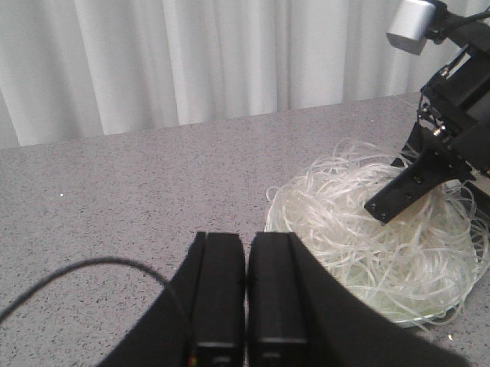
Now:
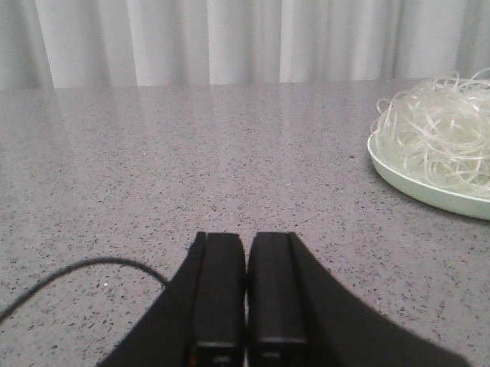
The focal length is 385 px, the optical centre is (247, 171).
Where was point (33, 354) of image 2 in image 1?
out of view
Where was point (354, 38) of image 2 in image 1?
[247, 75]
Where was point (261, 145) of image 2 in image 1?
[162, 237]
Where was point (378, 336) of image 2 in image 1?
on the gripper
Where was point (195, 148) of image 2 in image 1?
[90, 252]
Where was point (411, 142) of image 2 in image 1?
hidden
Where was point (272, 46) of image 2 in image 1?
[166, 87]
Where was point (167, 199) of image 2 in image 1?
[60, 352]
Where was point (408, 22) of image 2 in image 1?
[296, 54]
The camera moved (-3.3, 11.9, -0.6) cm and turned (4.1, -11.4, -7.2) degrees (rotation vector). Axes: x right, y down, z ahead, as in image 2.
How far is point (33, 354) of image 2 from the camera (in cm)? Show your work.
Match in image 1: out of view, so can't triangulate
Estimated depth ~ 18.3 cm
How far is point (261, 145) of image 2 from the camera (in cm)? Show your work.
Match in image 1: (162, 237)
Lens distortion: small
Corrected for the turn = (162, 237) rotated by (-4.1, 11.4, 7.2) degrees = (230, 257)
Disparity in y = 257 - 145 = 112 px
Pixels from centre = 257 - 171 = 86 px
Depth = (focal length * move down - pixels from centre * move ahead) / disparity = (385 * 11.9 - 86 * (-0.6)) / 112 = (4581.5 - (-51.6)) / 112 = 4633.1 / 112 = 41.4 cm
